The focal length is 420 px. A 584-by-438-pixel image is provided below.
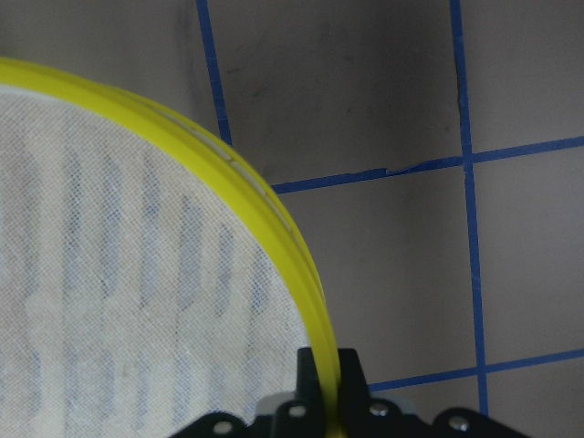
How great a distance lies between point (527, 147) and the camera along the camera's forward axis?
1.401 feet

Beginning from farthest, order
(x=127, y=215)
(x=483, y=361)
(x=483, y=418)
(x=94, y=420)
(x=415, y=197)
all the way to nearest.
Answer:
1. (x=483, y=361)
2. (x=415, y=197)
3. (x=94, y=420)
4. (x=127, y=215)
5. (x=483, y=418)

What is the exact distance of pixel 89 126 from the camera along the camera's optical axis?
0.136 meters

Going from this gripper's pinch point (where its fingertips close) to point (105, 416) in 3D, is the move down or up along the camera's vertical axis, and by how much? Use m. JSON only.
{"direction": "down", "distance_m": 0.019}

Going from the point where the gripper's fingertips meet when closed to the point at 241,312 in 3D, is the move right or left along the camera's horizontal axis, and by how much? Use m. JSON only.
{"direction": "left", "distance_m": 0.031}

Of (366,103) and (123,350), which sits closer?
(123,350)

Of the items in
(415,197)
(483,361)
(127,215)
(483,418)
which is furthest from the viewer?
(483,361)

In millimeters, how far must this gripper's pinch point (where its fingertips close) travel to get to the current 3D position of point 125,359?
77

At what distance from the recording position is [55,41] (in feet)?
1.286

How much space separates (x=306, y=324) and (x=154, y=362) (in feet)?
0.236

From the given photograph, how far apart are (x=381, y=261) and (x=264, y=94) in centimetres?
20.9

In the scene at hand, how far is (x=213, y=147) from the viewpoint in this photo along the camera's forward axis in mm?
126

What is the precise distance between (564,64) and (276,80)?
28.3cm

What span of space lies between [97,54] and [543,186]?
461mm

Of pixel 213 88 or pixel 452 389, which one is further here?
pixel 452 389

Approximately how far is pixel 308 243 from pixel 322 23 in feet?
0.703

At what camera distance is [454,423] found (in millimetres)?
104

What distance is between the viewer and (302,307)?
12.2 cm

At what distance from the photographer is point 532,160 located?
1.410ft

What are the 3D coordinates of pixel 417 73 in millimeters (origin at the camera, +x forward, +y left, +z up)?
(409, -116, 138)

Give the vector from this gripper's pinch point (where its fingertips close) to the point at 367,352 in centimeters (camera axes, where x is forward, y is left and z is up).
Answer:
(30.6, -6.6, -9.1)

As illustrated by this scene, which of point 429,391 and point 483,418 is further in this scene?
point 429,391

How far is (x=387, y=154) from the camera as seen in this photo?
0.423 m

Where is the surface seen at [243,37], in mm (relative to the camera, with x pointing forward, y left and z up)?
(397, 51, 168)

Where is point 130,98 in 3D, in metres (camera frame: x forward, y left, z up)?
(0.118, 0.047, 0.033)

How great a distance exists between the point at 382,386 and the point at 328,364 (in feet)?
1.276

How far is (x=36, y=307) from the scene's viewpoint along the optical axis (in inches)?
6.19
